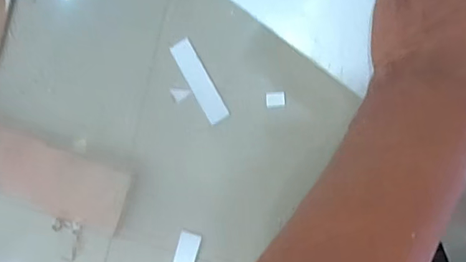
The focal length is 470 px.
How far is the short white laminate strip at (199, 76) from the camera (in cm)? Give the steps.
Endpoints: (177, 42), (221, 120)
Real size ≈ 10.9 cm
Apparent size = √((221 − 177)² + (120 − 42)²) = 90 px
Depth = focal length × real size ÷ apparent size = 470 × 10.9 ÷ 90 = 56.9 cm
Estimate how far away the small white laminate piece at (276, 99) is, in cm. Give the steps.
Endpoints: (265, 99), (285, 99)
Real size ≈ 2.4 cm
Apparent size = 285 − 265 = 20 px
Depth = focal length × real size ÷ apparent size = 470 × 2.4 ÷ 20 = 56.4 cm
